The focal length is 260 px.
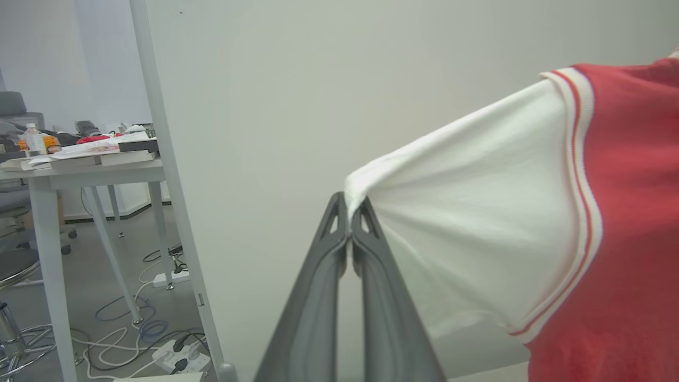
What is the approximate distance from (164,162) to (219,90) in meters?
0.178

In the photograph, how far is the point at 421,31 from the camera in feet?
1.524

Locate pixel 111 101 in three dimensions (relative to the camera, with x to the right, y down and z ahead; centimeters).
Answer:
(-197.1, -70.0, 217.1)

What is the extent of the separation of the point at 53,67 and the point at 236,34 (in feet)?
9.716

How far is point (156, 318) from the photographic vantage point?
1.147 meters

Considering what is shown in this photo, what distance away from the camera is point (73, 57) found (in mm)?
2129

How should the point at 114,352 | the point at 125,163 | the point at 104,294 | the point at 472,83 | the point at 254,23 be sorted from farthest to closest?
the point at 104,294, the point at 114,352, the point at 125,163, the point at 472,83, the point at 254,23

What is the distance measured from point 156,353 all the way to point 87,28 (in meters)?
2.622

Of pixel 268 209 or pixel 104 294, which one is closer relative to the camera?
pixel 268 209

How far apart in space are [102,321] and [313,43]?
60.45 inches

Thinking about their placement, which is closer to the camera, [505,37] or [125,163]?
[505,37]

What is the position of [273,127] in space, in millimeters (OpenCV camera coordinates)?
(-122, -105, 492)

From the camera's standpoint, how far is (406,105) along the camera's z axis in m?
0.495

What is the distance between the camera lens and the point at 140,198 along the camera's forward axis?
2.764 m

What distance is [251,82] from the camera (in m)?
0.469

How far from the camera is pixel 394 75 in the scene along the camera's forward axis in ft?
1.578

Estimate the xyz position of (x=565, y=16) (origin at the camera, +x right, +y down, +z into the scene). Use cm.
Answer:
(43.5, -31.8, 47.0)

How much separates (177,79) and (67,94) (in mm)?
2828

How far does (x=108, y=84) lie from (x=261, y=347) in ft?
8.695

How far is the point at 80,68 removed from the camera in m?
2.154

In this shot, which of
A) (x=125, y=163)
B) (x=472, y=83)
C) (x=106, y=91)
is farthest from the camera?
(x=106, y=91)

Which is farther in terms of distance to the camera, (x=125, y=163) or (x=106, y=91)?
(x=106, y=91)

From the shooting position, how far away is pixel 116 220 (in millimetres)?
2416
